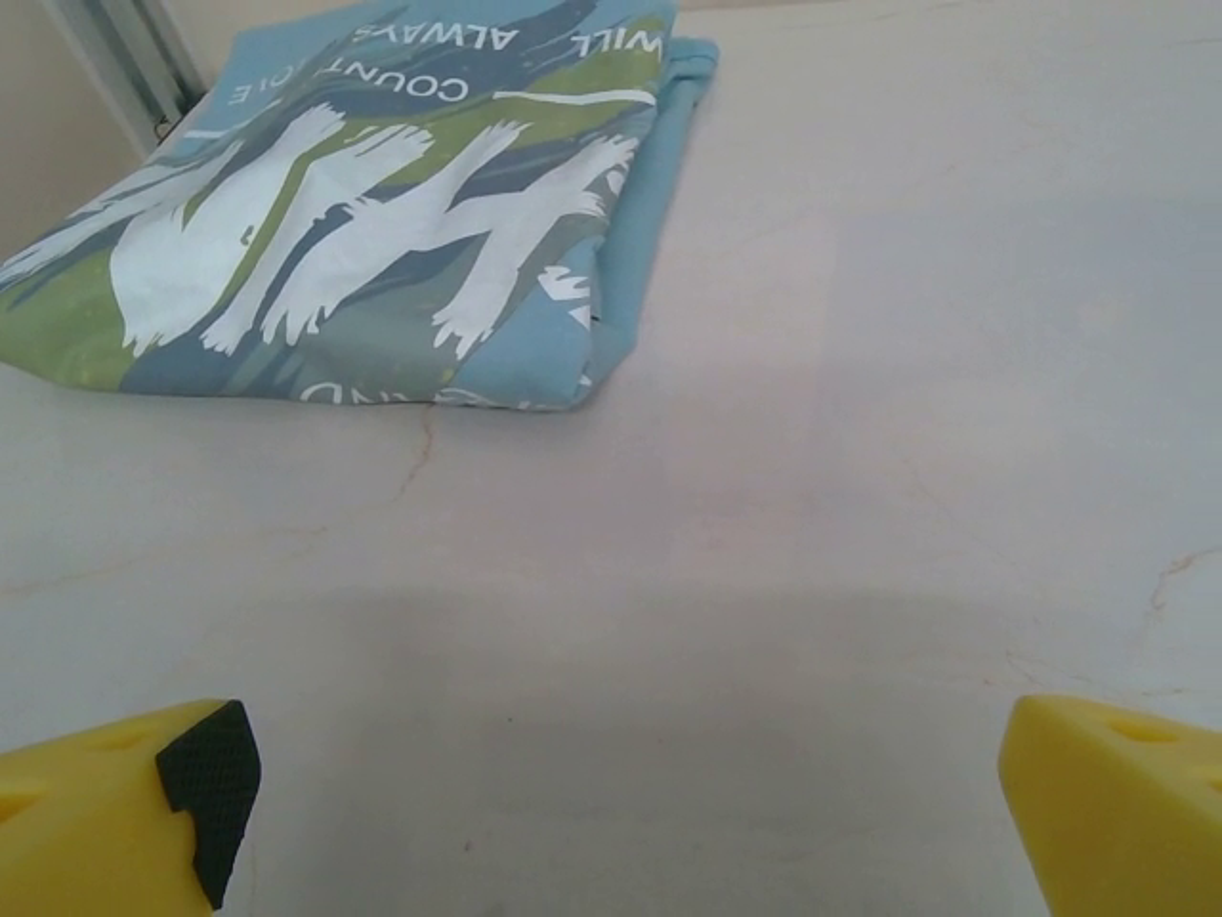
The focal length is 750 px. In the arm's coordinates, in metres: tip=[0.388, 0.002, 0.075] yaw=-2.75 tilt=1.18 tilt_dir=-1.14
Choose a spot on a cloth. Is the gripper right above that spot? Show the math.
Cloth: pixel (409, 205)
Where the gripper would land: (651, 862)
Gap right in the image ≈ -0.066 m
Gap up in the image ≈ 0.175 m
Image right, in the arm's axes = (cos(yaw), sin(yaw)) = (cos(-2.75), sin(-2.75)) = (-0.924, -0.382)
Image up, in the arm's axes = (-sin(yaw), cos(yaw)) = (0.382, -0.924)
Move = gap right × image right + gap up × image up = -0.066 × (-0.924, -0.382) + 0.175 × (0.382, -0.924) = (0.128, -0.136) m
New position = tip + move = (0.388, 0.002) + (0.128, -0.136) = (0.516, -0.134) m
Distance to move = √(0.128² + (-0.136)²) = 0.187 m
Lined up (within 0.02 m)? 0.187 ≥ 0.02, so no
